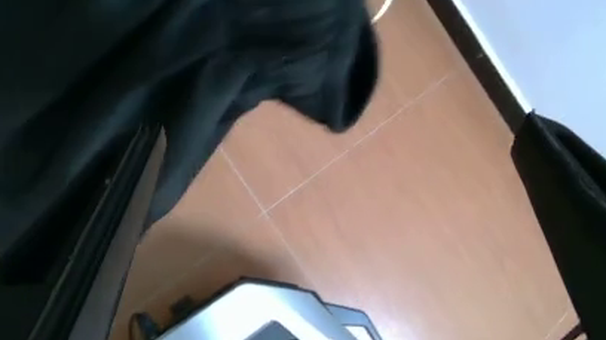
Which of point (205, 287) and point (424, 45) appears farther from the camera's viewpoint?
point (424, 45)

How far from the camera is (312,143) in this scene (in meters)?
1.301

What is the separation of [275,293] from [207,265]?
0.883 ft

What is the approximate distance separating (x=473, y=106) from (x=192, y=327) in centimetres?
107.5

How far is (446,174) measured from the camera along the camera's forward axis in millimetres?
1419

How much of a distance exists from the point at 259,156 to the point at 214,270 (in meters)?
0.306

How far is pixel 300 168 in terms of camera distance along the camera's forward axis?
127.7 cm

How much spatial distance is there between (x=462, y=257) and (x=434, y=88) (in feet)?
1.684

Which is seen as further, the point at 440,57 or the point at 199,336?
the point at 440,57

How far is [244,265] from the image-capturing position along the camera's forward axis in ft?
3.878

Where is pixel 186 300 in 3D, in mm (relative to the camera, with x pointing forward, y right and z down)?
(1122, -271, 304)

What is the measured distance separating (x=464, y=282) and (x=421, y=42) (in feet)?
2.401

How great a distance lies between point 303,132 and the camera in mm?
1292

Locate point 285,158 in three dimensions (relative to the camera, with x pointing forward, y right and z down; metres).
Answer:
(1.266, -0.044, -0.033)

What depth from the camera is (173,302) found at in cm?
111.4

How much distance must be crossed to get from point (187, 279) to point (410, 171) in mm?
683

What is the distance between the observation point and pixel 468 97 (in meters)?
1.498

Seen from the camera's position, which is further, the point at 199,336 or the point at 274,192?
the point at 274,192

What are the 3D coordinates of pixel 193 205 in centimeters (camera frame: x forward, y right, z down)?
(116.7, -26.5, 8.6)

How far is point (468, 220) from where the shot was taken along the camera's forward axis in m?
1.415

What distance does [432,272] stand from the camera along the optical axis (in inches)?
52.83
